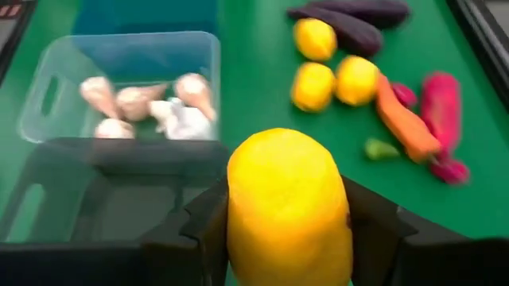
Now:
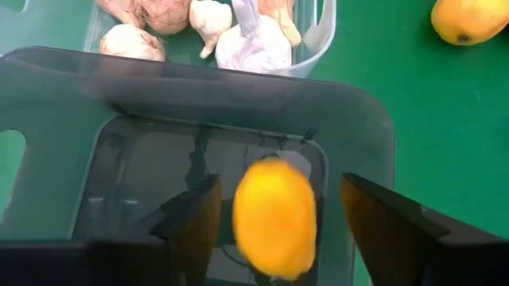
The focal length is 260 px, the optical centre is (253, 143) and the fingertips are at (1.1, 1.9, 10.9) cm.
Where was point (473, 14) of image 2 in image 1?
[304, 96]
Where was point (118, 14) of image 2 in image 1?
[107, 112]
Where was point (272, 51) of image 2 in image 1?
[195, 126]
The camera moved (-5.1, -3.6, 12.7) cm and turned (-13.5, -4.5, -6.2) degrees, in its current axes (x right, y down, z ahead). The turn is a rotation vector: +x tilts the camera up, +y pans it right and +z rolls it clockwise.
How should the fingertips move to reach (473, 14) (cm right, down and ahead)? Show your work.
Same point in image 1: (304, 96)
Lens distortion: small
With the camera's turn undone = (304, 96) rotated by (13.5, 4.5, 6.2) degrees = (339, 35)
Parallax in x = 339 - 473 = -134 px
Pixels from centre = 339 - 253 = 86 px
Depth = (focal length * move right - pixels from centre * move ahead) / parallax = (260 * (-5.1) - 86 * 12.7) / (-134) = (-1326 - 1092.2) / (-134) = -2418.2 / (-134) = 18.0 cm
Right of the camera ≈ 15.4 cm
Down from the camera ≈ -9.0 cm
From the fingertips = (right, down, depth) - fingertips = (15.4, -9.0, 18.0) - (1.1, 1.9, 10.9) = (14.3, -10.9, 7.1) cm
Is that point where the fingertips would close? no
